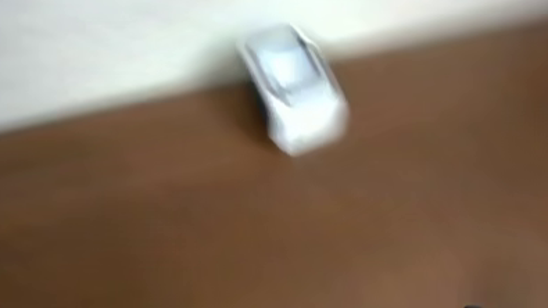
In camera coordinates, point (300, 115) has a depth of five hundred forty-three millimetres.
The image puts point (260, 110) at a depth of six hundred four millimetres.
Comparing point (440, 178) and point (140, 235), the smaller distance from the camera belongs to point (140, 235).
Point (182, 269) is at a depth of four hundred sixty-six millimetres.
